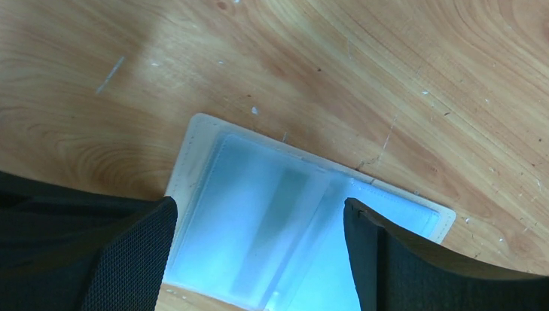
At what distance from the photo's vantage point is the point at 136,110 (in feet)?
0.524

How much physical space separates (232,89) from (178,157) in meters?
0.045

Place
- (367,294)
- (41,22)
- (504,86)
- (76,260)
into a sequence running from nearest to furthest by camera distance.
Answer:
1. (76,260)
2. (367,294)
3. (41,22)
4. (504,86)

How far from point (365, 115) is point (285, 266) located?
0.325ft

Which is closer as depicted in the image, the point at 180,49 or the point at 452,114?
the point at 180,49

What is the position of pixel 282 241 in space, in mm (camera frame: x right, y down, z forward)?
(4, 50, 187)

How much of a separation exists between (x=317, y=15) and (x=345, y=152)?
70 millimetres

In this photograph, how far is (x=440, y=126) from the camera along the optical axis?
0.175 m

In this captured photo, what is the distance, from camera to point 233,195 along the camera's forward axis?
177 millimetres

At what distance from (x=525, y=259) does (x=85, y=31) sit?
28.4 centimetres

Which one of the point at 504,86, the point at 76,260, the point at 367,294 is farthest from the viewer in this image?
the point at 504,86

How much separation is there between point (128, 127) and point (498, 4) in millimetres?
193

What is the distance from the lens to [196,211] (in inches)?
7.00

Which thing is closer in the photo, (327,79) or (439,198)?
(327,79)

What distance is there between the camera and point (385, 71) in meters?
0.165

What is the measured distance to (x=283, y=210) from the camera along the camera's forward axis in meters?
0.181

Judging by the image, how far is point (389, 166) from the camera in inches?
7.09

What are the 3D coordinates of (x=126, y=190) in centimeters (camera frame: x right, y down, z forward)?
(-7.9, 1.9, 17.1)

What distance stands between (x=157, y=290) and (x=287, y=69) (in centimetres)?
11.4

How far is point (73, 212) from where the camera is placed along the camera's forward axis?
0.128m

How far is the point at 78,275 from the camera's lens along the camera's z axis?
73 mm

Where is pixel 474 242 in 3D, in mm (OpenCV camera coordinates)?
(125, 55, 200)

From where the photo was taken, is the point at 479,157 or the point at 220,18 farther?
the point at 479,157
